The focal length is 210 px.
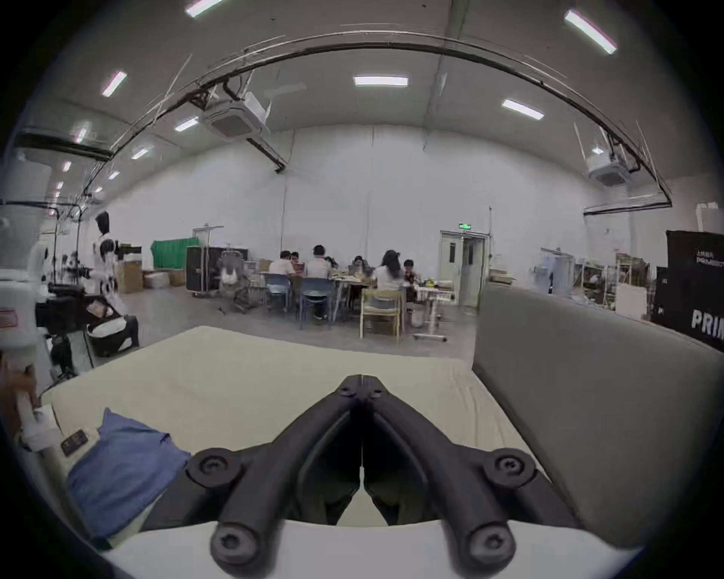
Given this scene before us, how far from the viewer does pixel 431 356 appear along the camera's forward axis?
8.067 feet

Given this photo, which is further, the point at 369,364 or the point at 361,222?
the point at 361,222

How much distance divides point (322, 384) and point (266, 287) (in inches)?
121.68

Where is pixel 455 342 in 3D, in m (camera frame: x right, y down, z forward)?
(1.404, 0.783, 2.961)

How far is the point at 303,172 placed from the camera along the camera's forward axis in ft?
18.827

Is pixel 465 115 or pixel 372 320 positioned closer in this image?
pixel 372 320

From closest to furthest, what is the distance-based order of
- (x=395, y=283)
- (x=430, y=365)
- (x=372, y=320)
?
1. (x=430, y=365)
2. (x=395, y=283)
3. (x=372, y=320)

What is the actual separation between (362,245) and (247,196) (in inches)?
165.59

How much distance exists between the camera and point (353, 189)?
568.5 cm

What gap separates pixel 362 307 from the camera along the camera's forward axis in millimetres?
3030

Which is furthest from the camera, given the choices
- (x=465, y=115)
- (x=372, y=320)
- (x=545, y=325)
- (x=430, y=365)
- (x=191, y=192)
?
(x=191, y=192)

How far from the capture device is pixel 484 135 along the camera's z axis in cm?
481.5

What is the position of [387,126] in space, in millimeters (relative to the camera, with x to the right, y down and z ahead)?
(784, -5010, 5317)

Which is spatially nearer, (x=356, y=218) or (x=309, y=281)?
(x=309, y=281)

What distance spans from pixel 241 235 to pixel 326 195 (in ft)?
10.099

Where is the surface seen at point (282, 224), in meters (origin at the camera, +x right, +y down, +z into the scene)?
(-2.385, -1.966, 6.010)

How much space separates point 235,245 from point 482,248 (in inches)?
307.86

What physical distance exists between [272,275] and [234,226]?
4379 millimetres

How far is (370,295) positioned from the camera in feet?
9.572

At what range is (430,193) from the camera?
5.499 metres

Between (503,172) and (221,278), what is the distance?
7922mm

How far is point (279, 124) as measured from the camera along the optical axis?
5.169 metres

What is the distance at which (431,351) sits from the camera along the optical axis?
262.0 cm
